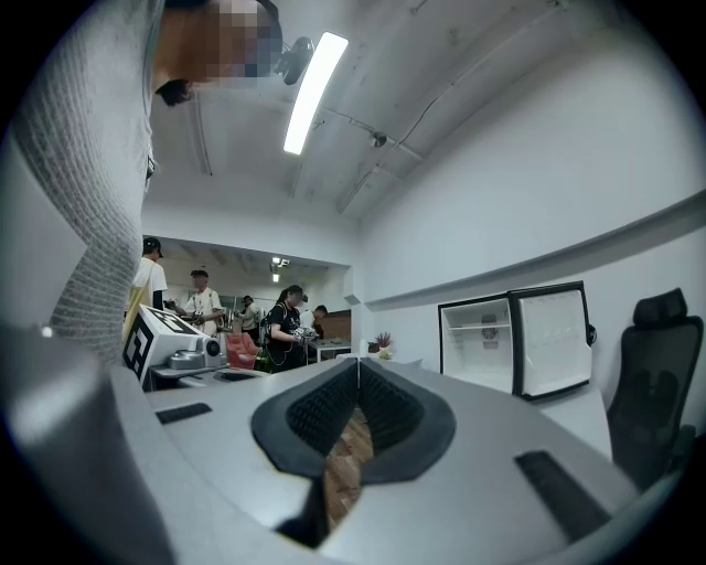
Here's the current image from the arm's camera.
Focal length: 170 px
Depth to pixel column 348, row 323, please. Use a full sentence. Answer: Along the camera's viewing axis, pixel column 348, row 323 is 10.8 feet out.
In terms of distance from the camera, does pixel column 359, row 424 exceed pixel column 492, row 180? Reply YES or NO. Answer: YES
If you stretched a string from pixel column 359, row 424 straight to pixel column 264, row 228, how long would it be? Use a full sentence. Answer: Between pixel column 359, row 424 and pixel column 264, row 228, the distance is 9.6 feet.
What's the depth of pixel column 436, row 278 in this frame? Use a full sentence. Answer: Relative to the camera, pixel column 436, row 278 sits at a depth of 5.2 feet.
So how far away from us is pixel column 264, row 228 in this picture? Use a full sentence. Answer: The camera is separated from pixel column 264, row 228 by 7.8 feet.
